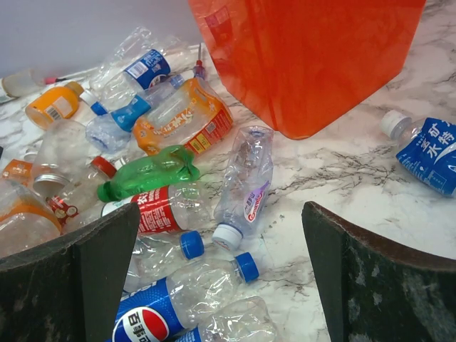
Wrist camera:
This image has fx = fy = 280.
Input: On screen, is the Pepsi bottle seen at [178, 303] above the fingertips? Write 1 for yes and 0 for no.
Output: 0
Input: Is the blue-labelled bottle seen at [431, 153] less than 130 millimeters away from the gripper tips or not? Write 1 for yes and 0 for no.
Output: 0
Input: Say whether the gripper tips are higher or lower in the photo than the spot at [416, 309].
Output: higher
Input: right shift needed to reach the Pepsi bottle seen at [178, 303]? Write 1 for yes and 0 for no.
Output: 0
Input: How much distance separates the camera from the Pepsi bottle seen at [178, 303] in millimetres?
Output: around 273 millimeters
